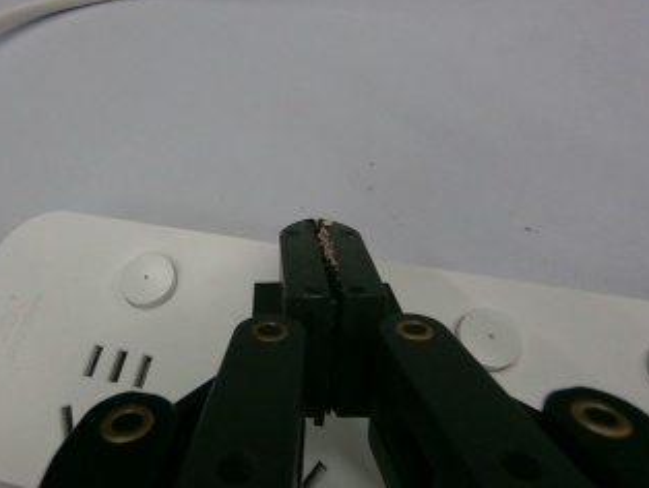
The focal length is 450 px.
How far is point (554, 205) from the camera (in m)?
0.155
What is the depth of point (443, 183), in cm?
16.2
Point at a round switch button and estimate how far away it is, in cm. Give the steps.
Location: (149, 278)
Edges: (120, 280), (176, 280)
Apparent size = 176 - 120 = 56 px
True size ~ 1.5 cm
Distance = focal length * true size / apparent size = 450 * 1.5 / 56 = 12.1 cm
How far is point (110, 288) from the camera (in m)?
0.115
